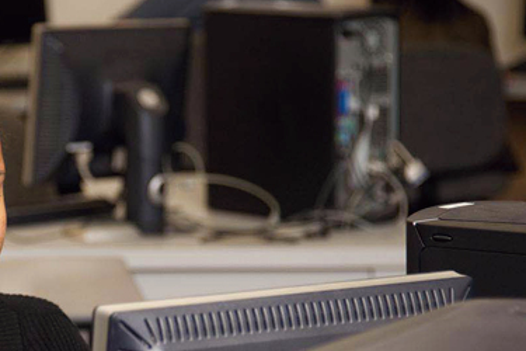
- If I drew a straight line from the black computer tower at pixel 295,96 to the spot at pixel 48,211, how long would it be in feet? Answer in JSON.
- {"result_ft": 1.6}
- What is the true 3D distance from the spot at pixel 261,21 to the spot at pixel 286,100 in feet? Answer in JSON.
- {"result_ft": 0.5}
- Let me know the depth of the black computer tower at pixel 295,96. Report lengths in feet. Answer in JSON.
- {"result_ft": 12.7}
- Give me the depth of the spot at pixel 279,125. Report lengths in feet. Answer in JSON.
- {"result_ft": 12.9}
